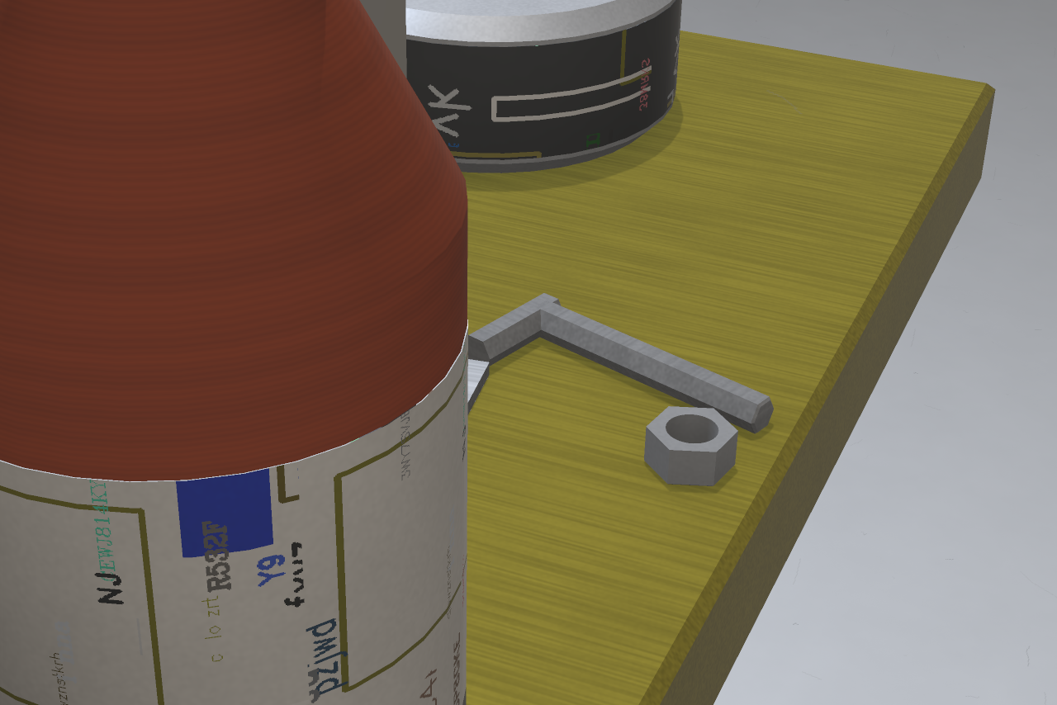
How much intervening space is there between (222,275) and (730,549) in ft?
0.498

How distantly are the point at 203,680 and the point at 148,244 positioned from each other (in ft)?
0.139

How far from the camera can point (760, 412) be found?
0.312 m

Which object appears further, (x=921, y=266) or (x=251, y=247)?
(x=921, y=266)

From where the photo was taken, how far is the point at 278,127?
153 millimetres

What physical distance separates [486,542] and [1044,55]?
1.917 meters

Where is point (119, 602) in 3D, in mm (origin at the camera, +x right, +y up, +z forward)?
(-36, -22, 164)

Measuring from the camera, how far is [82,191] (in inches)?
5.89

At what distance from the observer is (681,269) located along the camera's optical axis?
0.363m

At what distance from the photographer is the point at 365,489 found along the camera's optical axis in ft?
0.546

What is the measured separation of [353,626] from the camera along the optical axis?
0.567 ft

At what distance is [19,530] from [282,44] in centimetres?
4.8

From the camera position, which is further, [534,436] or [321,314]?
[534,436]

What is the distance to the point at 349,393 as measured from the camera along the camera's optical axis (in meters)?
0.160

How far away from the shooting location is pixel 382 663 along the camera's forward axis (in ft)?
0.584

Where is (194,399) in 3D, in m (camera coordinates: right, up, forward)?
(-0.027, -0.004, 0.154)

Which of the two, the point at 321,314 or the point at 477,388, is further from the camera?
the point at 477,388

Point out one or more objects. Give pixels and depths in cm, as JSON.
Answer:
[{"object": "hex key", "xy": [620, 359], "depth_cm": 32.7}]
